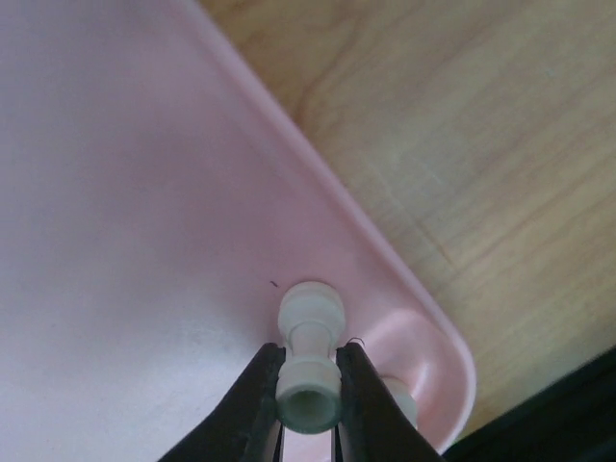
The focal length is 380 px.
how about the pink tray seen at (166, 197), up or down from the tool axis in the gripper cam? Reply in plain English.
For pointing at the pink tray, the required shift in the wrist image is up.

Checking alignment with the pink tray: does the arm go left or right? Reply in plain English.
Relative to the gripper, the pink tray is on the left.

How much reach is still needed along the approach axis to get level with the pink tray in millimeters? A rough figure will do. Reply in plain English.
Counting only the direction the gripper points, the pink tray is ahead of the jaw tips by 5 millimetres.

